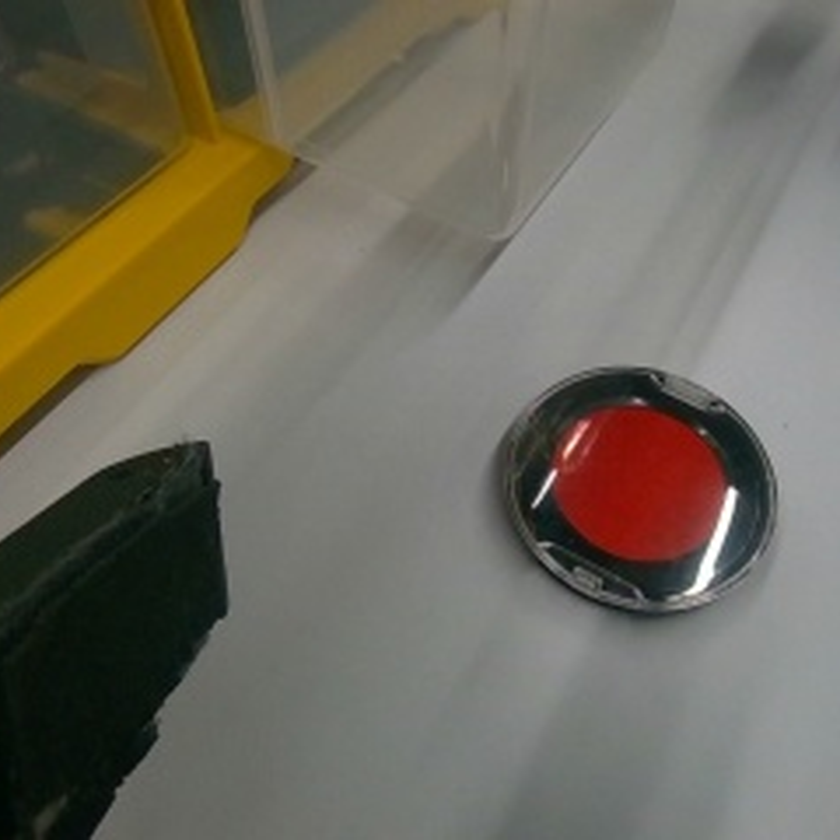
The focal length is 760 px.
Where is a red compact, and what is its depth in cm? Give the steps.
Position in the image: (638, 463)
Edges: (531, 408), (747, 569)
Apparent span = √((747 − 531)² + (569 − 408)²) = 269 px
Real span ≈ 6.1 cm
Depth = focal length × real span ÷ apparent span = 760 × 6.1 ÷ 269 = 17.2 cm
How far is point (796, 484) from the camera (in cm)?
18.7
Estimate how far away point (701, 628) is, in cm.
16.4
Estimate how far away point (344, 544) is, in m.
0.17
